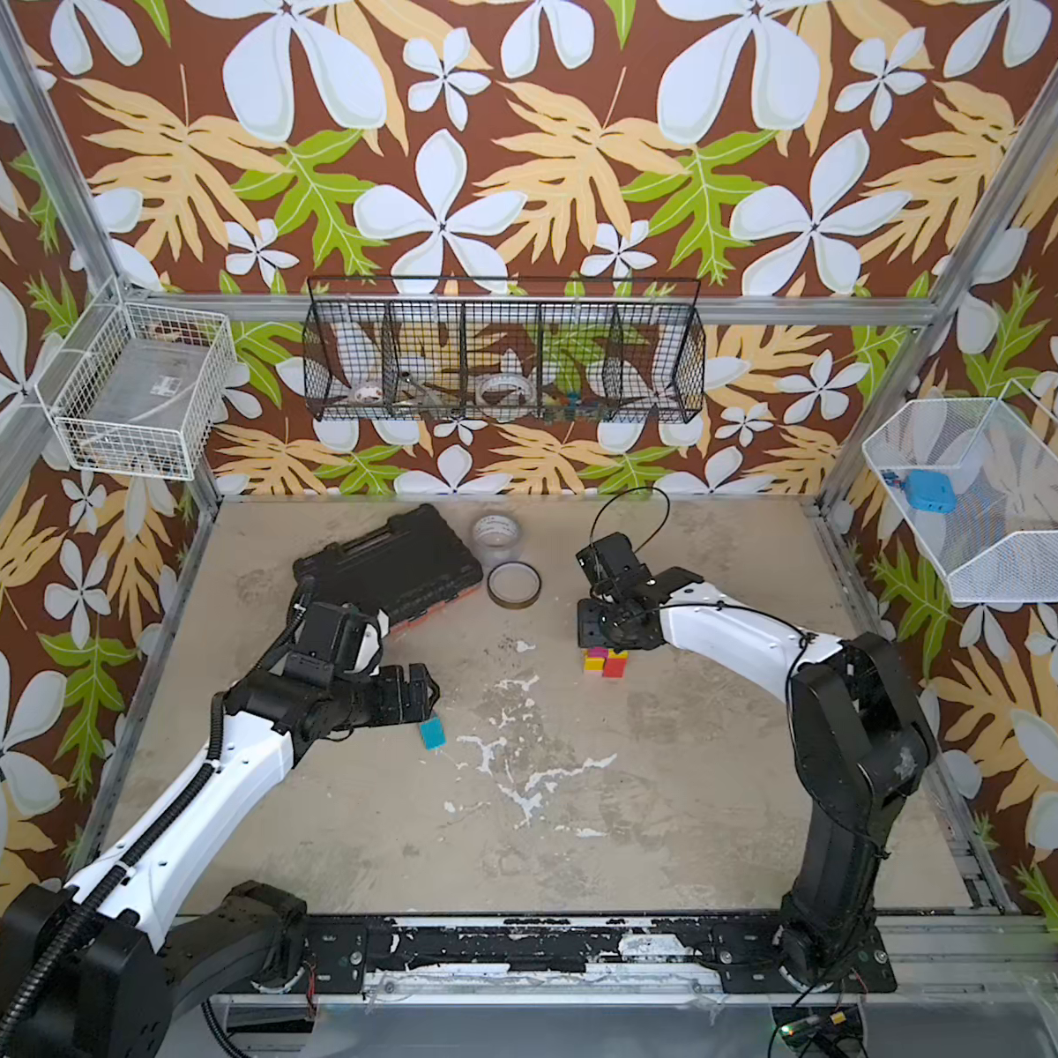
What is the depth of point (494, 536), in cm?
117.1
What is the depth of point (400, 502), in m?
1.27
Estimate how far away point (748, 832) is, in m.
0.85
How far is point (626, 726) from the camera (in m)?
0.94
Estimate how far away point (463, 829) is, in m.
0.85
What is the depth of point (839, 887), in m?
0.59
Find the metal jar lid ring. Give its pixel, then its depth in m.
(509, 579), 1.105 m
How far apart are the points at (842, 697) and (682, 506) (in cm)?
76.0
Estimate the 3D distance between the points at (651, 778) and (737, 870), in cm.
14.9
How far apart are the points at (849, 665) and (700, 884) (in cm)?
41.7
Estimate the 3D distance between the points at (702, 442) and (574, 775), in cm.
64.3
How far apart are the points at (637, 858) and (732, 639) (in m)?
0.39
